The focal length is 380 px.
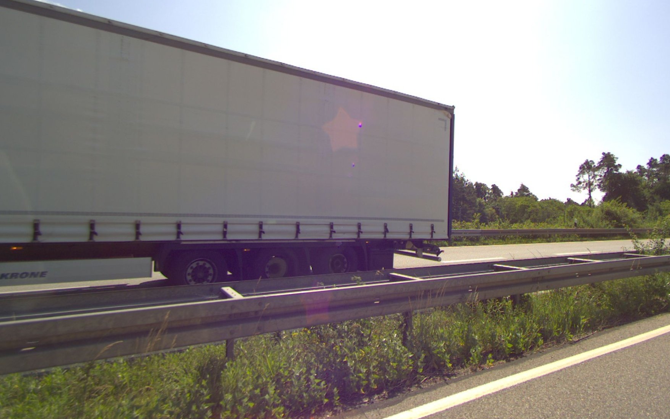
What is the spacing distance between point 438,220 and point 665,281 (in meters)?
4.16

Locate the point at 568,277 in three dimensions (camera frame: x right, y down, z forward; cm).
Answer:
(342, 95, 542)

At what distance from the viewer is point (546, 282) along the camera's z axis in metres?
5.11

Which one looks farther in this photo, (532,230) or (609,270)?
(532,230)

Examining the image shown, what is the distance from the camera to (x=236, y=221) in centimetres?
639

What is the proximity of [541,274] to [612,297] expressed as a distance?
6.22ft

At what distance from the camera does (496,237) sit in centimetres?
1964

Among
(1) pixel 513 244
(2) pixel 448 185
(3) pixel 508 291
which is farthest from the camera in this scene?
(1) pixel 513 244

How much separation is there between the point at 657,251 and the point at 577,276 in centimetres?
409

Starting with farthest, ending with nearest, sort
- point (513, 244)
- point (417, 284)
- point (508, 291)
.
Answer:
point (513, 244) > point (508, 291) > point (417, 284)

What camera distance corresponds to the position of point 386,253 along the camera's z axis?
814cm

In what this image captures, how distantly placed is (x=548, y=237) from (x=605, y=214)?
9218 millimetres

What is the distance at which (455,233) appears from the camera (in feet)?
29.8

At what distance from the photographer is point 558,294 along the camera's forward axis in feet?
19.0

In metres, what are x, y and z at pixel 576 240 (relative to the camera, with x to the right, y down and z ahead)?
(13.38, 1.64, 20.49)

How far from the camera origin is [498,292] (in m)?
4.57

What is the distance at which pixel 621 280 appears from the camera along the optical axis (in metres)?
6.27

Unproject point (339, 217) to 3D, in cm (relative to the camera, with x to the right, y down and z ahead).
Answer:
(10, 14, 738)

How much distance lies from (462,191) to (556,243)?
12527 mm

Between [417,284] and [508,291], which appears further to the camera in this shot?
[508,291]

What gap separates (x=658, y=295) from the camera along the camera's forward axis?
237 inches

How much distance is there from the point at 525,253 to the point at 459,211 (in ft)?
22.0

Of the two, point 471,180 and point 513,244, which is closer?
point 471,180
